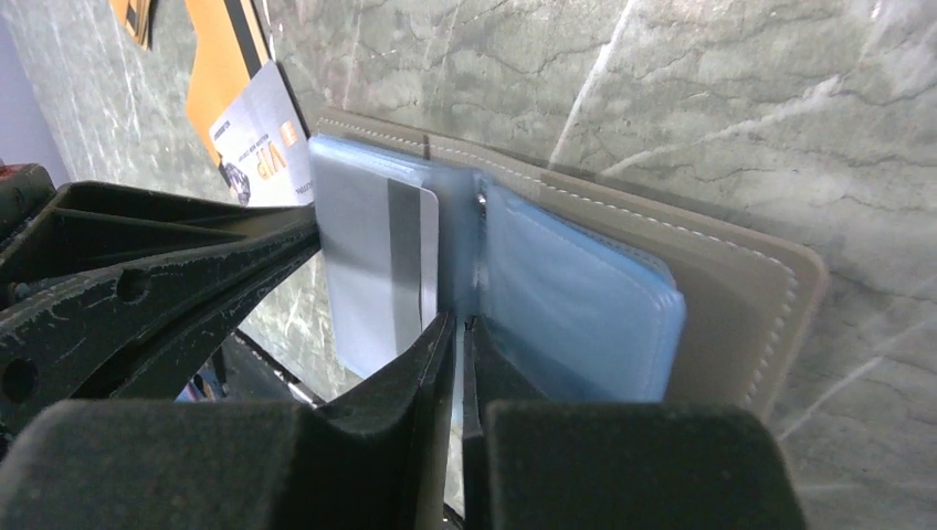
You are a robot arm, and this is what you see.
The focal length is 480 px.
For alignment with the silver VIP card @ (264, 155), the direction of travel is left.
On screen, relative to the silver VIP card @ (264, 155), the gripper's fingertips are lower.
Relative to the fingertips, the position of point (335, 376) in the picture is lower.
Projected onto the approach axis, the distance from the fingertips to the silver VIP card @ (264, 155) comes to 89 millimeters.
